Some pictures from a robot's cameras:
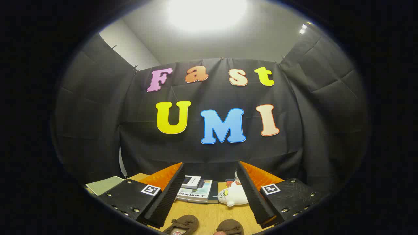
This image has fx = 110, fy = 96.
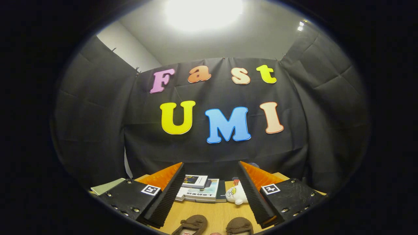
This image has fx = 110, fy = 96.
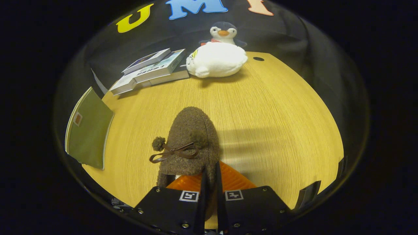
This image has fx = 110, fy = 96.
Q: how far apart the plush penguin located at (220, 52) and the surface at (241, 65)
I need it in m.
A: 0.074 metres.
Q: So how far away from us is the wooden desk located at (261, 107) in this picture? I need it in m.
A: 0.234 metres.
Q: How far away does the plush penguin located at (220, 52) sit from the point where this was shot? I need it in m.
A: 0.239 metres.
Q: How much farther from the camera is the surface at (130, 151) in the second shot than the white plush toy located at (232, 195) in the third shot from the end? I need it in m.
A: 0.461 metres.
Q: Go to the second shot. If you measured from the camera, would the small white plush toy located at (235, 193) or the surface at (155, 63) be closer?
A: The small white plush toy located at (235, 193).
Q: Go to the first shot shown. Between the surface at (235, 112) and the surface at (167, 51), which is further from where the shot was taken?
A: The surface at (167, 51).
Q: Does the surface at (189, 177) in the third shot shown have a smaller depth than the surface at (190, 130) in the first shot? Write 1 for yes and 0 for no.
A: 1
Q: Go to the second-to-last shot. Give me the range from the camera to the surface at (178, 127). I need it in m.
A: 0.872 metres.
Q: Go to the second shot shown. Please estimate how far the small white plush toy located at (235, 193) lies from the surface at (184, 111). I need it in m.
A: 0.795 metres.
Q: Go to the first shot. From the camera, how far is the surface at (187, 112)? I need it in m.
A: 0.885 metres.
